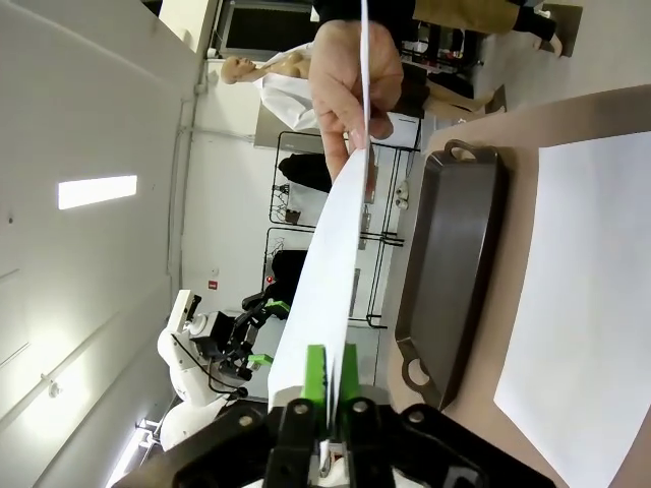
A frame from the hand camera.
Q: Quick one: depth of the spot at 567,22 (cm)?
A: The depth is 125.4 cm.
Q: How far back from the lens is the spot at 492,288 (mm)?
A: Close to 439 mm.
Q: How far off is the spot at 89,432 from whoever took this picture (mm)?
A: Looks like 2341 mm.
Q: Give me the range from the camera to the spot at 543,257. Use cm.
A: Roughly 33.7 cm from the viewpoint.
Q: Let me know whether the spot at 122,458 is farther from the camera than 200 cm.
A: yes
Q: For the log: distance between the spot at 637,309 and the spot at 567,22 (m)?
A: About 1.838 m.
